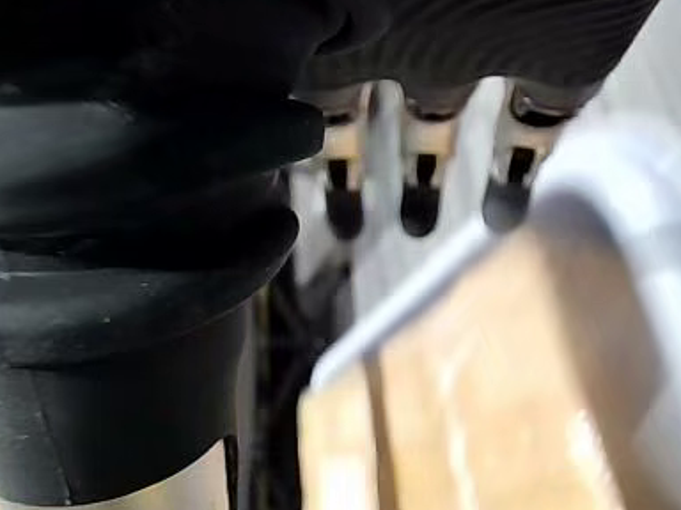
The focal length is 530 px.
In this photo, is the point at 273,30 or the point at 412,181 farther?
the point at 412,181

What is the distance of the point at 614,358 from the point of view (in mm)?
239

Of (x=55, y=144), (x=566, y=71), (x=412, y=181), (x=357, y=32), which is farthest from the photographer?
(x=412, y=181)

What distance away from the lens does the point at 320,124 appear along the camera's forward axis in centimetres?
7.5

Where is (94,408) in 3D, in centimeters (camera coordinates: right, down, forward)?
(-3.1, 1.9, 6.6)

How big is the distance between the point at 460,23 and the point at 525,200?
0.085m

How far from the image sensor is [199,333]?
7.0 centimetres

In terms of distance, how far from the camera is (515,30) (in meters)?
0.093

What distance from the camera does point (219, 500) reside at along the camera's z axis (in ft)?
0.284

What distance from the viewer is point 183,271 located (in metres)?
0.063

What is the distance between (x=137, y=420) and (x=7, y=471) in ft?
0.059

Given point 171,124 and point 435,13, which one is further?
point 435,13

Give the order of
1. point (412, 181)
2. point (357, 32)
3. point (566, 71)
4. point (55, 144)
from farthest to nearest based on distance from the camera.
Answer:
point (412, 181) → point (566, 71) → point (357, 32) → point (55, 144)

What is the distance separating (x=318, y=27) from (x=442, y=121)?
0.092 meters

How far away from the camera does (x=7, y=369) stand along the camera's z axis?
0.200 feet

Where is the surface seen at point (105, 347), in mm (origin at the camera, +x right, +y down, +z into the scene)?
(-26, 11, 60)

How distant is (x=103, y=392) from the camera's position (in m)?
0.066

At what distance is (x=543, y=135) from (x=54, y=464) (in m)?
0.127

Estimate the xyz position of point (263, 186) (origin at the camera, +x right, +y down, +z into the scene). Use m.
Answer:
(-0.010, -0.009, 0.071)

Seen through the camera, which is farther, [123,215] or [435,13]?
[435,13]

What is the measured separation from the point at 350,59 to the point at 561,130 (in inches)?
2.75

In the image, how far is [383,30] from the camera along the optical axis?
80 millimetres

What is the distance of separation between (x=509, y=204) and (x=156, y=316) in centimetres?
12.8
